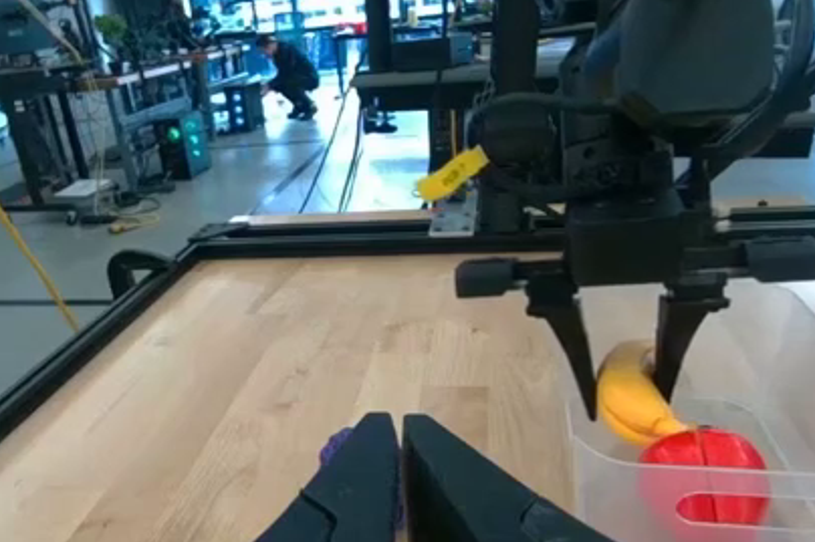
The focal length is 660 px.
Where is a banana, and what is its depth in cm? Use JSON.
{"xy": [634, 410], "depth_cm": 34.5}
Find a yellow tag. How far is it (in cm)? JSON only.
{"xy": [438, 186], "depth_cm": 38.1}
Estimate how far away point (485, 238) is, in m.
0.72
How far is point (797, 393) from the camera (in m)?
0.39
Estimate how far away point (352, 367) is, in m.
0.52
